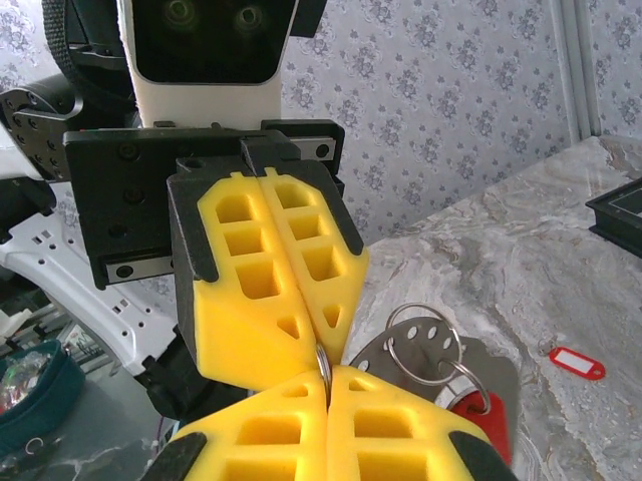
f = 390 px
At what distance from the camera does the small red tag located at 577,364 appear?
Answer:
Approx. 374 mm.
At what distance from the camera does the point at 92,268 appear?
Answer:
Approx. 140 mm.
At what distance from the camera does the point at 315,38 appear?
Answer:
Approx. 631 mm.
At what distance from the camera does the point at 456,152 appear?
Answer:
Approx. 750 mm.
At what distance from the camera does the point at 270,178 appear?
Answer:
Approx. 121 mm.
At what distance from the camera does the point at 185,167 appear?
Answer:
Approx. 119 mm.
